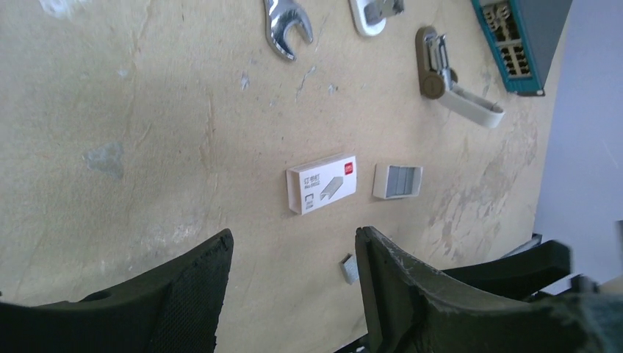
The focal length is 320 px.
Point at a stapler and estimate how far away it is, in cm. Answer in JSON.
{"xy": [440, 87], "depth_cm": 29.4}
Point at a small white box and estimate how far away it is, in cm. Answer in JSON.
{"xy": [323, 179], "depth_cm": 22.1}
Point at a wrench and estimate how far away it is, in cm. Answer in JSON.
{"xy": [278, 18], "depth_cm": 19.3}
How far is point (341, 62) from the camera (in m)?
0.237
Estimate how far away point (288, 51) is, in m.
0.201
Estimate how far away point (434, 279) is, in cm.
8.7
